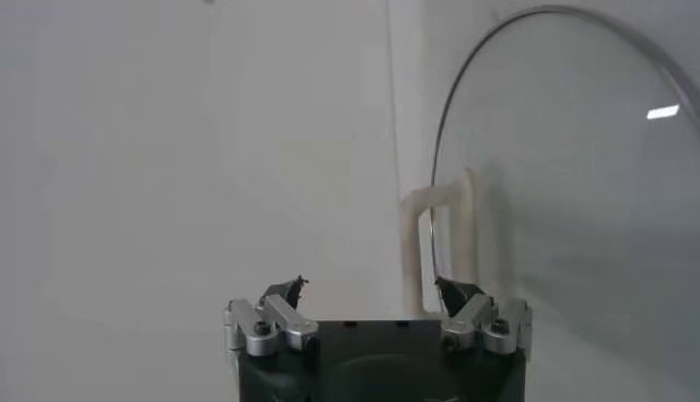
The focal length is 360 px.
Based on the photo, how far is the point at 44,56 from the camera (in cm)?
47.6

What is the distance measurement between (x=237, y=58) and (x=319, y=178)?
0.666ft

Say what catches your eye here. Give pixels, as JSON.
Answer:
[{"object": "handle", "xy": [442, 246]}]

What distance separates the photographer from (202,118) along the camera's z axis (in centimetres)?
49.7

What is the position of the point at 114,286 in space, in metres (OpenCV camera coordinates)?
(-0.320, 0.108, 0.485)

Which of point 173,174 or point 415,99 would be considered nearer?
point 415,99

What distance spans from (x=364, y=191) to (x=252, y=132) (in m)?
0.179

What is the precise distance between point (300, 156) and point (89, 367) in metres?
0.404

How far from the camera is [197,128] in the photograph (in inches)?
19.53

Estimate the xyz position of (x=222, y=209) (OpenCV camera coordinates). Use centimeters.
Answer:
(-17.7, 0.3, 50.0)

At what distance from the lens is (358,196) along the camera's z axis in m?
0.519

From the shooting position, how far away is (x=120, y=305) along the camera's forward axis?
486 mm

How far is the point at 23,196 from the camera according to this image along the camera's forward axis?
472 millimetres

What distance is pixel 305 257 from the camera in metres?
0.513

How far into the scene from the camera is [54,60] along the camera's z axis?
47.7cm

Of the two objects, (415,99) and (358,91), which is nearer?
(415,99)

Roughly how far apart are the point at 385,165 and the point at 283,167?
0.145m
